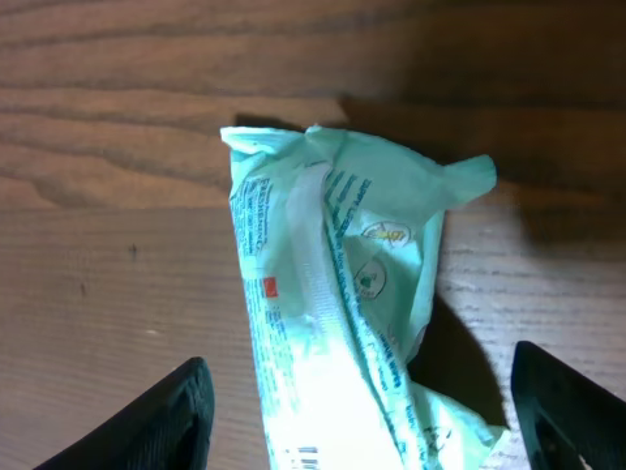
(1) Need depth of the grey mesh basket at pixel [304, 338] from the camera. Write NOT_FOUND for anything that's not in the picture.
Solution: NOT_FOUND
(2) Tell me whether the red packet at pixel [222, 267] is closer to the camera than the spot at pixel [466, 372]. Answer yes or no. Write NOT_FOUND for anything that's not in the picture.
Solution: NOT_FOUND
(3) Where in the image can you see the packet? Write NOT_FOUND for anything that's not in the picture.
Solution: [333, 313]
